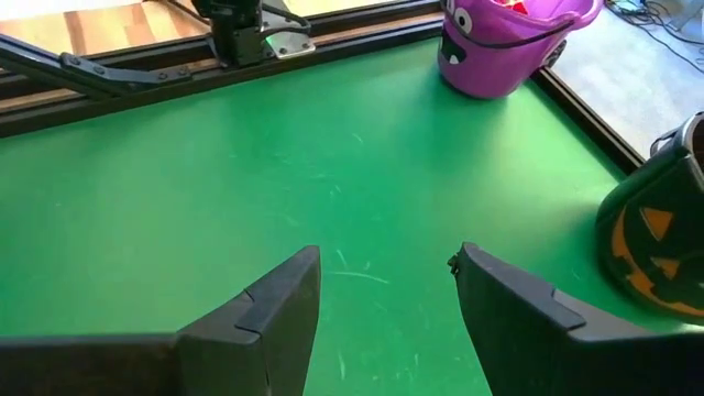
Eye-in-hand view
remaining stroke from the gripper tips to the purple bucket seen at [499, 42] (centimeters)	30.0
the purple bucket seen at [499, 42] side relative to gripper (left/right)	right
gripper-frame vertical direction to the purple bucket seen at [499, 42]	up
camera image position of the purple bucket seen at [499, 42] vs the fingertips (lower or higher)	higher
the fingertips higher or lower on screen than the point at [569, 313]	higher
